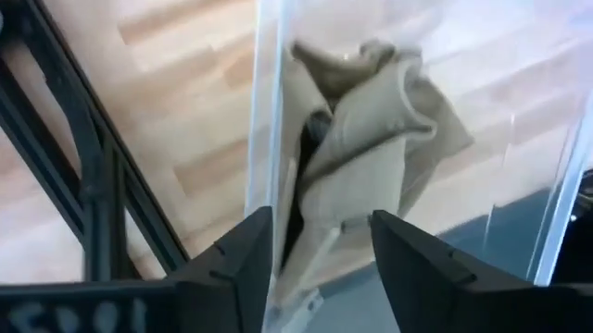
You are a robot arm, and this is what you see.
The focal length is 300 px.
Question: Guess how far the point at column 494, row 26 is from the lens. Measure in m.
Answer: around 0.291m

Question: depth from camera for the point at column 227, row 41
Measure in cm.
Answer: around 27.1cm

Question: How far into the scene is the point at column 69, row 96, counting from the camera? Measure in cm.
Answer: around 24.9cm

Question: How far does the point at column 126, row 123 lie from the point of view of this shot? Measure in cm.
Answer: around 27.9cm

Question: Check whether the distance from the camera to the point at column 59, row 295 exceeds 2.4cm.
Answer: yes

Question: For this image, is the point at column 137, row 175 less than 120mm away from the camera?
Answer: no

